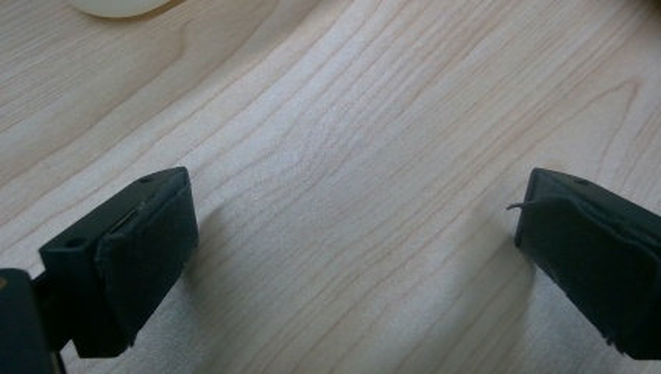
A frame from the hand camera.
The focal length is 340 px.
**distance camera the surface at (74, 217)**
Roughly 99 millimeters.

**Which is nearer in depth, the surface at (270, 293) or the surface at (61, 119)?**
That's the surface at (270, 293).

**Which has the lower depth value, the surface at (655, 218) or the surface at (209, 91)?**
It's the surface at (655, 218).

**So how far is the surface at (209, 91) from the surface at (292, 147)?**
About 37 millimeters, straight-line.

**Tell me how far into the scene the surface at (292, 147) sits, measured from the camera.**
The depth is 108 millimeters.

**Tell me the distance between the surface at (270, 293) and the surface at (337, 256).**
Looks like 21 millimeters.

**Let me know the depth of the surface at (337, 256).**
It's about 95 millimeters away.

